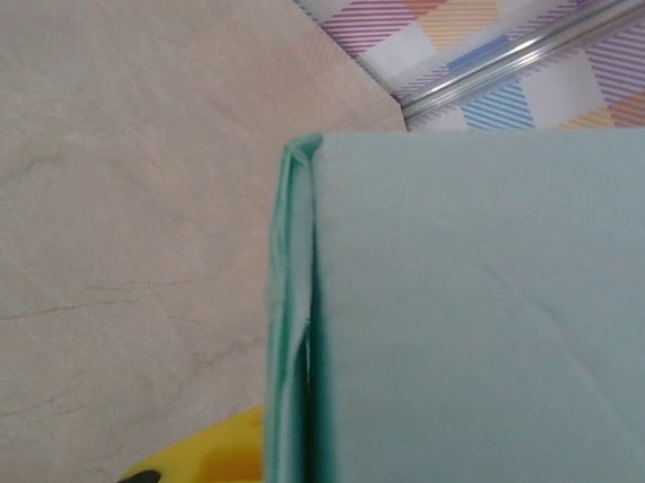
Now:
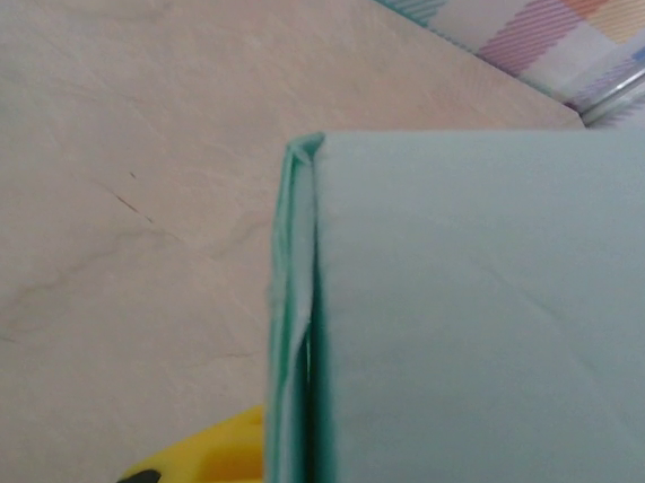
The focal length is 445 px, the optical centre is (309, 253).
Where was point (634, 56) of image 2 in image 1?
[448, 65]
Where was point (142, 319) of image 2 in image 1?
out of view
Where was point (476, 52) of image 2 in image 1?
[321, 23]
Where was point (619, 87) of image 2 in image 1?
[434, 90]
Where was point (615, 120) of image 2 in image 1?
[427, 118]
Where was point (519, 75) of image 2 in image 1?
[356, 56]
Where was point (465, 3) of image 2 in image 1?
out of view
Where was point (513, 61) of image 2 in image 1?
[353, 42]
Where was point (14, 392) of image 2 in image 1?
out of view
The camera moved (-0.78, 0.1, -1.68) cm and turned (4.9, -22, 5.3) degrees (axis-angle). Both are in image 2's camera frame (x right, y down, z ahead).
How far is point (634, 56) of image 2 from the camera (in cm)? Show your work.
In image 1: (448, 65)
Lens distortion: small
Corrected for the turn = (448, 65) rotated by (-4.9, 22, -5.3) degrees = (641, 51)
Disparity in x = 641 − 634 = 7 px, too small to triangulate
Depth by eye ≈ 58.2 cm
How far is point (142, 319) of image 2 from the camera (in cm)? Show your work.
In image 1: out of view, so can't triangulate
Depth by eye ≈ 16.9 cm
